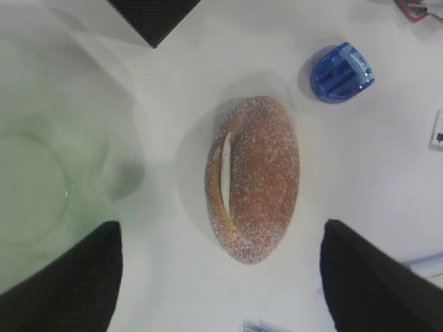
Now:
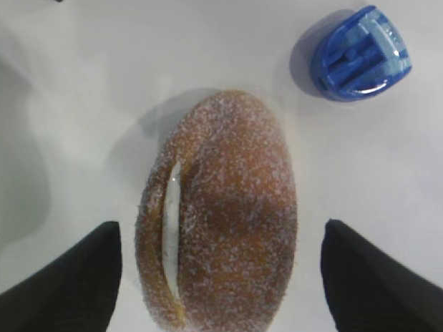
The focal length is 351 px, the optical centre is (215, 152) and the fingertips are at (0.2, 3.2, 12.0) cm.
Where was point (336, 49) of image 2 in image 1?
[324, 69]
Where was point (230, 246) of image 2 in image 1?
[259, 177]
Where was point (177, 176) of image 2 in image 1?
[229, 140]
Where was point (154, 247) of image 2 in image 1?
[216, 181]
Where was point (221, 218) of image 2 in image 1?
[254, 161]
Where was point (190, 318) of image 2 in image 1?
[237, 223]
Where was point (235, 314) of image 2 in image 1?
[263, 218]
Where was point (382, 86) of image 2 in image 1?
[355, 91]
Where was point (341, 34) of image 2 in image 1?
[327, 60]
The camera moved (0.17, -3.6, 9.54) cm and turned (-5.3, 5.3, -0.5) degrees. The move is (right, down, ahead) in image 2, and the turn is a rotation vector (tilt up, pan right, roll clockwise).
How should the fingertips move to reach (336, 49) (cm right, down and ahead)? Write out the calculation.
Same point in image 1: (324, 69)
Lens distortion: small
Corrected for the turn = (324, 69) rotated by (5.3, -5.3, 0.5) degrees = (292, 37)
Disparity in x = 292 - 336 = -44 px
Pixels from centre = 292 - 215 = 77 px
Depth = (focal length * move right - pixels from centre * move ahead) / disparity = (351 * 0.17 - 77 * 9.54) / (-44) = (59.67 - 734.58) / (-44) = -674.91 / (-44) = 15.3 cm
Right of the camera = (x - centre x) * depth / focal length = (336 - 215) * 15.3 / 351 = 5.3 cm
Down from the camera = (y - centre y) * depth / focal length = (49 - 152) * 15.3 / 351 = -4.5 cm
From the fingertips = (right, down, depth) - fingertips = (5.3, -4.5, 15.3) - (0.2, 3.2, 12.0) = (5.1, -7.7, 3.3) cm
Between the fingers? no
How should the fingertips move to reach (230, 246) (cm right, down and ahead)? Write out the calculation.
Same point in image 1: (259, 177)
Lens distortion: small
Corrected for the turn = (259, 177) rotated by (5.3, -5.3, 0.5) degrees = (226, 145)
Disparity in y = 145 - 246 = -101 px
Pixels from centre = 145 - 152 = -7 px
Depth = (focal length * move down - pixels from centre * move ahead) / disparity = (351 * (-3.6) - (-7) * 9.54) / (-101) = (-1263.6 - (-66.78)) / (-101) = -1196.82 / (-101) = 11.8 cm
Right of the camera = (x - centre x) * depth / focal length = (230 - 215) * 11.8 / 351 = 0.5 cm
Down from the camera = (y - centre y) * depth / focal length = (246 - 152) * 11.8 / 351 = 3.2 cm
From the fingertips = (right, down, depth) - fingertips = (0.5, 3.2, 11.8) - (0.2, 3.2, 12.0) = (0.3, 0.0, -0.2) cm
Between the fingers? yes
